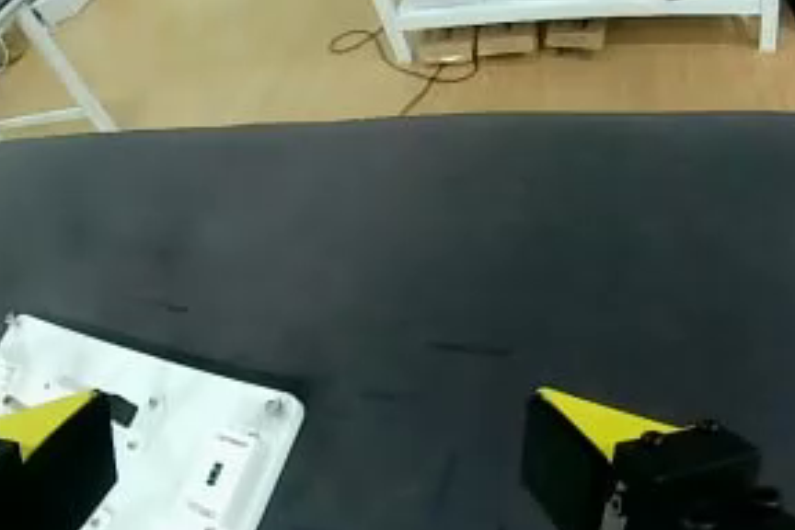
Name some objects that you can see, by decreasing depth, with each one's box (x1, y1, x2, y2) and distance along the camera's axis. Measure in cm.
1. brown cardboard box: [411, 28, 475, 66], 164.0 cm
2. brown cardboard box: [478, 22, 538, 58], 154.9 cm
3. brown cardboard box: [544, 19, 607, 52], 145.0 cm

